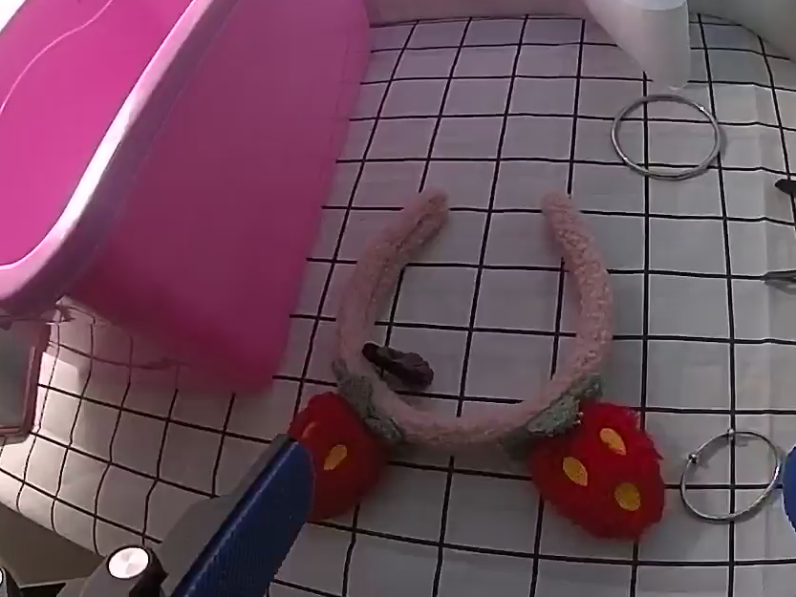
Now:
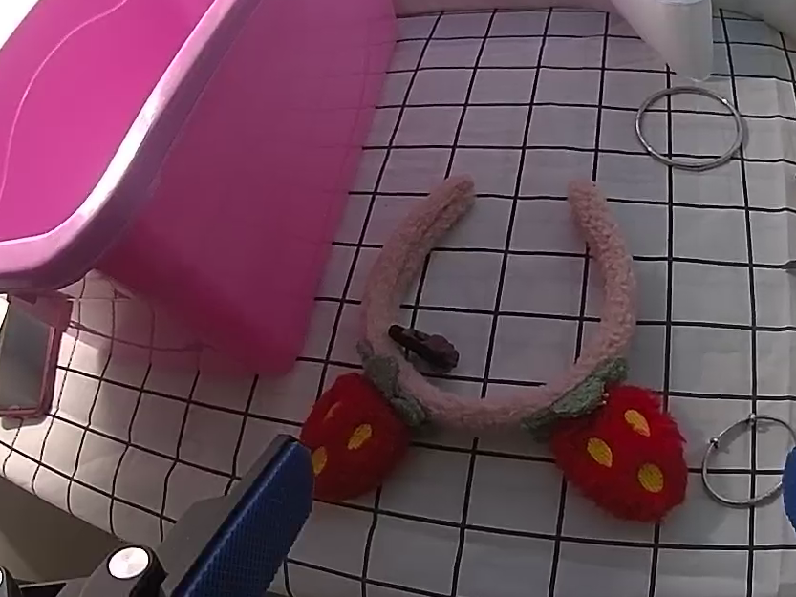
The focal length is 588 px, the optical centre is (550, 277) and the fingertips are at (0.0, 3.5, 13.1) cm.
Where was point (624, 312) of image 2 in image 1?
[600, 328]
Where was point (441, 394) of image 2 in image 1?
[416, 414]
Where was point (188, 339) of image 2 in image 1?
[166, 357]
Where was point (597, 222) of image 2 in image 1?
[572, 235]
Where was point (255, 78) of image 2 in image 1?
[224, 94]
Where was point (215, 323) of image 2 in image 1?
[192, 341]
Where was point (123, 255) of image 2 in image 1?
[97, 278]
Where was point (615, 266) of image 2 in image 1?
[591, 281]
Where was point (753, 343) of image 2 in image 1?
[732, 356]
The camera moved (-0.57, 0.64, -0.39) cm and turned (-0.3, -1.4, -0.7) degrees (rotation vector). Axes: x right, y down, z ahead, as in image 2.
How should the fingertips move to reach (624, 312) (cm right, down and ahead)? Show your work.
In image 1: (600, 328)
Lens distortion: small
With the camera's turn undone = (600, 328) rotated by (0.3, 1.4, 0.7) degrees = (614, 326)
Shift in y = 326 - 312 = 14 px
Pixels from centre = 326 - 277 = 49 px
Depth = (focal length * move down - pixels from centre * move ahead) / shift = (588 * 0.64 - 49 * (-0.39)) / 14 = (376.32 - (-19.11)) / 14 = 395.43 / 14 = 28.2 cm
Right of the camera = (x - centre x) * depth / focal length = (624 - 550) * 28.2 / 588 = 3.5 cm
Down from the camera = (y - centre y) * depth / focal length = (312 - 277) * 28.2 / 588 = 1.7 cm
From the fingertips = (right, down, depth) - fingertips = (3.5, 1.7, 28.2) - (0.0, 3.5, 13.1) = (3.5, -1.8, 15.1) cm
Between the fingers? no
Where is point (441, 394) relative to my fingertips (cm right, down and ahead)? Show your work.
In image 1: (416, 414)
Lens distortion: too large to triangulate
Depth by eye ≈ 27.3 cm
Right of the camera ≈ -5.2 cm
Down from the camera ≈ 5.6 cm
From the fingertips = (right, down, depth) - fingertips = (-5.2, 5.6, 27.3) - (0.0, 3.5, 13.1) = (-5.2, 2.1, 14.2) cm
Between the fingers? no
